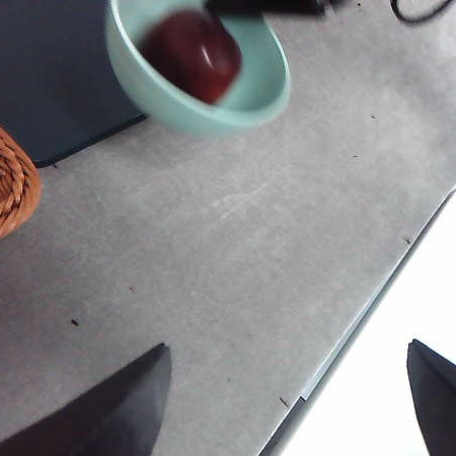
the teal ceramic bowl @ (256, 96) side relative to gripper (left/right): left
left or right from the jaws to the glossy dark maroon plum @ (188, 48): left
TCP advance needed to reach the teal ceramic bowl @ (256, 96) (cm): 27.6
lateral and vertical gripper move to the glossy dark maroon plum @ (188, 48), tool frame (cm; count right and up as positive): (-7.1, 8.6)
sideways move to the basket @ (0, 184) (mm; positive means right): -172
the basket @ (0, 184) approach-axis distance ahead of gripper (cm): 16.3
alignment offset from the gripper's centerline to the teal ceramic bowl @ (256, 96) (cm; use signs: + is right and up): (-2.8, 5.3)
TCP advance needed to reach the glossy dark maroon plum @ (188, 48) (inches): 9.5
